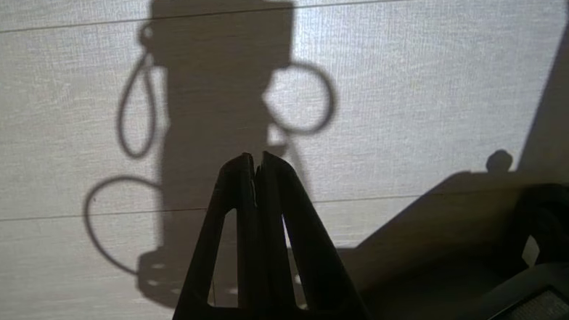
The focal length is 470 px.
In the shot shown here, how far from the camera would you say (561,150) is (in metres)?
0.522

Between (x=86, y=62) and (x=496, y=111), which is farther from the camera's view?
(x=496, y=111)

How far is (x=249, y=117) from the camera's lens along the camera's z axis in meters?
0.472

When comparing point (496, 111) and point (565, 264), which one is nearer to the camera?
point (565, 264)

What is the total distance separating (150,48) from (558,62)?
0.382m

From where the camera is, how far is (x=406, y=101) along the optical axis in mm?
485

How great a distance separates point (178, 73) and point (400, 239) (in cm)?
29.7

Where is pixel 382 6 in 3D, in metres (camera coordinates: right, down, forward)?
(0.085, -0.138, 0.451)

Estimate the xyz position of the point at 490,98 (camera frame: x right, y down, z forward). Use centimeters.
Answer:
(19.5, -5.8, 49.4)

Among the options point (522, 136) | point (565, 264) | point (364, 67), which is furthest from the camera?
point (522, 136)

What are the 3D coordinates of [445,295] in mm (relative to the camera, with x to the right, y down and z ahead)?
(155, 133, 483)

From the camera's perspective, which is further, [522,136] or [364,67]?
[522,136]

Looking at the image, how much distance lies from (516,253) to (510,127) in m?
0.126

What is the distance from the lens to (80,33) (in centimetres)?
42.4

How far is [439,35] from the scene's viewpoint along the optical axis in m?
0.467

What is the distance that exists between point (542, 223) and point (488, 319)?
0.536 feet

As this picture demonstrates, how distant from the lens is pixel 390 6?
452 mm

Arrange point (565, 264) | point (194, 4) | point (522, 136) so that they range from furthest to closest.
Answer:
point (522, 136), point (194, 4), point (565, 264)

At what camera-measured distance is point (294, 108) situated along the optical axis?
1.557 ft

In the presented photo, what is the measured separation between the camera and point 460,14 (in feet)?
1.516

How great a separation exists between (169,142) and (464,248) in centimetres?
34.1

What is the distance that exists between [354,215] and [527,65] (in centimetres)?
21.4

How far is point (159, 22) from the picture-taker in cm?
43.0
